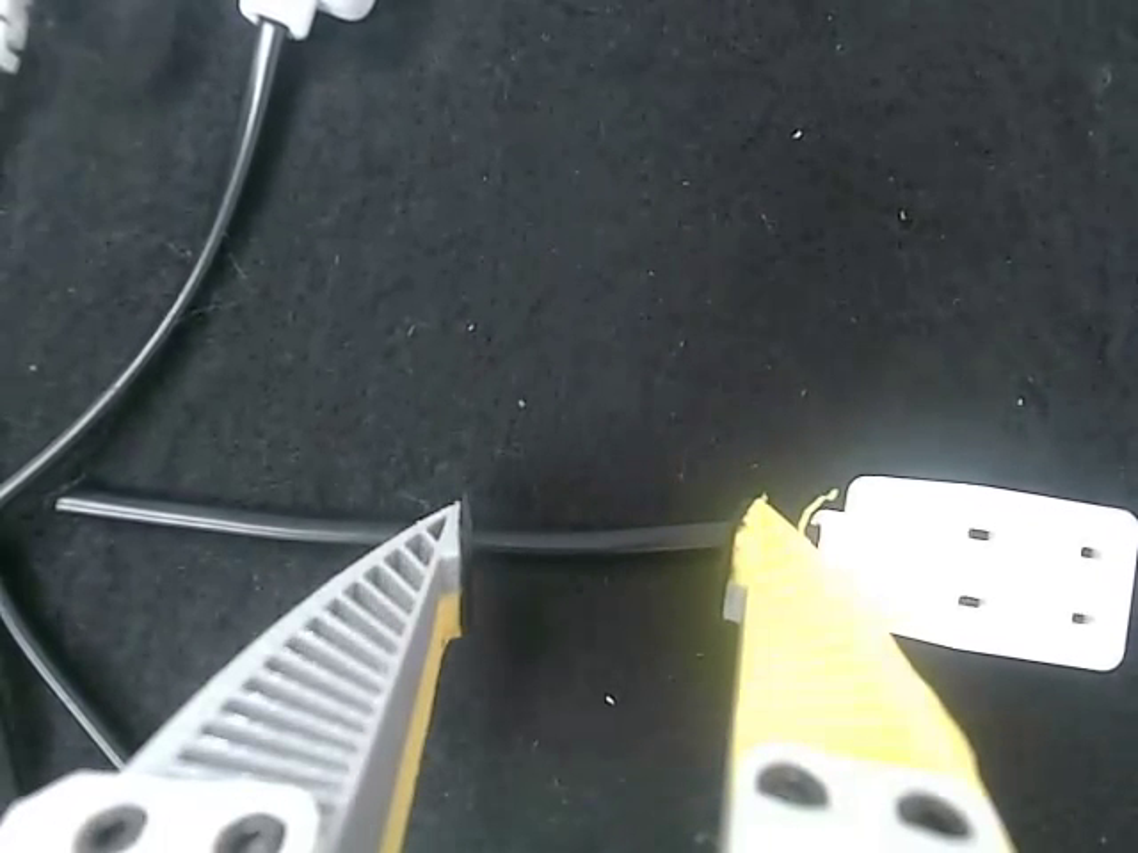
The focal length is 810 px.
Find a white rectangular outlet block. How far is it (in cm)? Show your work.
Position in the image: (985, 569)
Endpoints: (960, 647), (985, 487)
Apparent size = sqrt((985 - 960)^2 + (647 - 487)^2) = 162 px
Physical size ≈ 2.9 cm
Distance = focal length * physical size / apparent size = 810 * 2.9 / 162 = 14.5 cm
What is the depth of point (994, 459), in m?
0.168
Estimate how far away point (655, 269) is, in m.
0.159
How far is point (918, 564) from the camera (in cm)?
14.5
